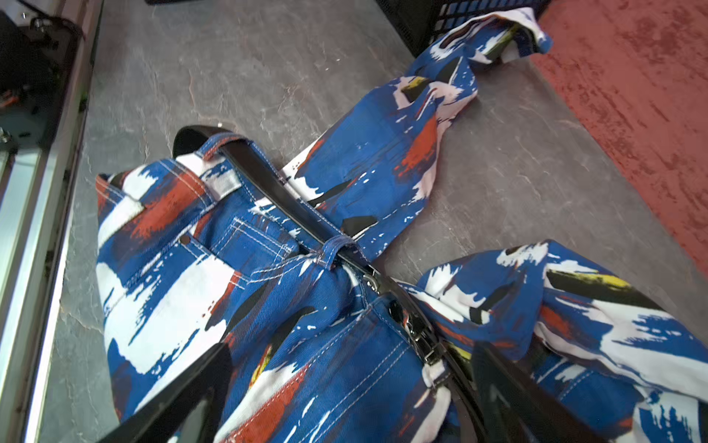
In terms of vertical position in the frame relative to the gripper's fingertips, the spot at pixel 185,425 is further down.
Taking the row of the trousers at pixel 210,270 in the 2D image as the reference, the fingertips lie below it.
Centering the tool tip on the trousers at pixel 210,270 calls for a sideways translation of 11 centimetres left.
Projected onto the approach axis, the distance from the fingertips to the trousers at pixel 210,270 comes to 10 centimetres.
